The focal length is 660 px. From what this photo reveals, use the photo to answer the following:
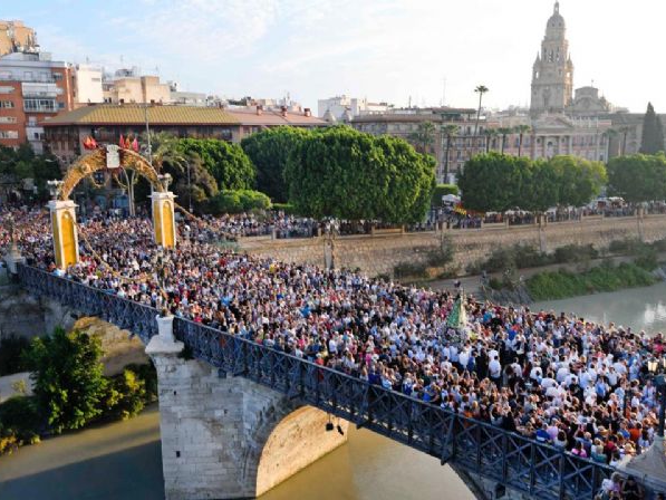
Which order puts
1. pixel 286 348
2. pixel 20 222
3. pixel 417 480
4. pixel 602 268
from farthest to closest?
pixel 602 268
pixel 20 222
pixel 417 480
pixel 286 348

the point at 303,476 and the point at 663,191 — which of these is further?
the point at 663,191

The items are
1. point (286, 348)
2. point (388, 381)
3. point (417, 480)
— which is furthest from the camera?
point (417, 480)

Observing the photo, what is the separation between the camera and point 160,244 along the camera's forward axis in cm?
2999

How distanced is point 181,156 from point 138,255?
1603 centimetres

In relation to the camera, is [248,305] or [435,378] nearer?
[435,378]

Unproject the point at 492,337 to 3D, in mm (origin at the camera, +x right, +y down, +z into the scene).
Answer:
(4075, 2237, 16934)

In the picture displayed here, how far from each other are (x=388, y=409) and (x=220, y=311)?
7.07 meters

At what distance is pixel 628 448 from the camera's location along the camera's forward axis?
399 inches

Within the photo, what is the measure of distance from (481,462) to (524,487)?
0.96 m

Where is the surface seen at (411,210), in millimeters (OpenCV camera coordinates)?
(4794, -2430, 40755)

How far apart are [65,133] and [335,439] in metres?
45.8

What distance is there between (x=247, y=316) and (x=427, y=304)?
229 inches

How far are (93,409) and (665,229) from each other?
4553 centimetres

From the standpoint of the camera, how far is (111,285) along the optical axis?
74.0 ft

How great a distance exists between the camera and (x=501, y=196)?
45.5 m

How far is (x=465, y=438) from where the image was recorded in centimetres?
1214

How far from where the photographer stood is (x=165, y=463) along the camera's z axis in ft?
61.7

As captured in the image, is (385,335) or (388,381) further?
(385,335)

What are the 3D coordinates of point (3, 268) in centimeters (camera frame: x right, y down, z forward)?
(-1414, 79, 2876)

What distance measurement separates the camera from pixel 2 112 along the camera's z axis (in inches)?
2480

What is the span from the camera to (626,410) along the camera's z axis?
1197cm

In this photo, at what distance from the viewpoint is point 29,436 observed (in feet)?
74.8
